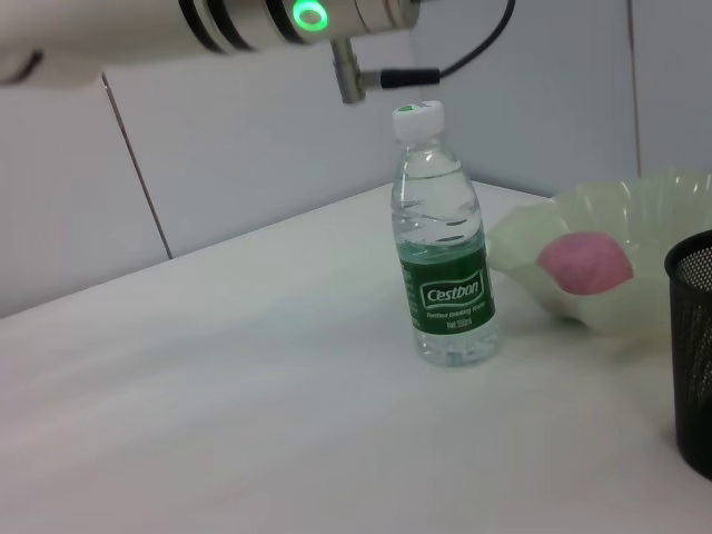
Let me check the distance from the point at (17, 277) to the point at (199, 496). Report lengths in inches.
=> about 19.8 in
what depth is the point at (124, 289) at
Report lengths in inches.
=> about 30.3 in
Depth-wise, how much farther is the point at (17, 277) than the point at (199, 496) (inches)?
=> about 15.0 in
What's the depth to the point at (151, 304) (inches)?
=> about 28.0 in
Can you see whether the point at (447, 97) or the point at (369, 325) is farther from the camera?
=> the point at (447, 97)
